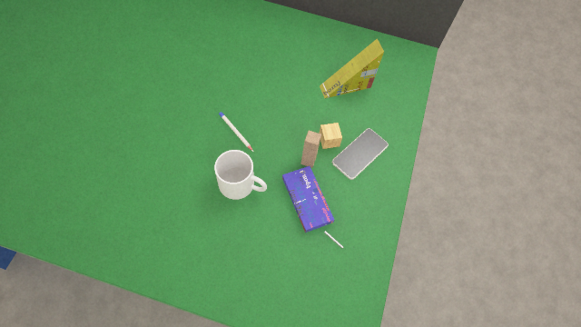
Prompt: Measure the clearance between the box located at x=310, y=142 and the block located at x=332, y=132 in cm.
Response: roughly 3.1 cm

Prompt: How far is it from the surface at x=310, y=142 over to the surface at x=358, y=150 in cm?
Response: roughly 16.9 cm

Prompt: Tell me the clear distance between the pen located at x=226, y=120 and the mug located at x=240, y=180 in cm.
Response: roughly 4.8 cm

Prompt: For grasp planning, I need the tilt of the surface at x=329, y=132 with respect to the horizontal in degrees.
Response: roughly 0°

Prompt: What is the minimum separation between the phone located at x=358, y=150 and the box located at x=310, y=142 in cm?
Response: roughly 3.9 cm

